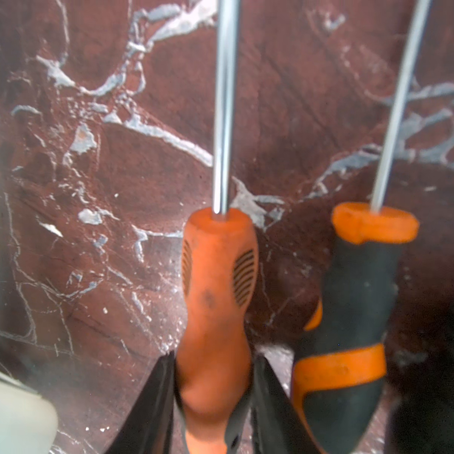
Estimate the vertical offset, in the gripper's frame, from the end-effector axis to the screwdriver seen at (339, 364).
Options: 2.1 centimetres up | 2.1 centimetres down
Answer:
2.1 centimetres up
how much do we shift the wrist sideways to center the fingers on the screwdriver seen at (339, 364)
Options: 3.6 centimetres to the right | 3.6 centimetres to the left
Answer:
3.6 centimetres to the right
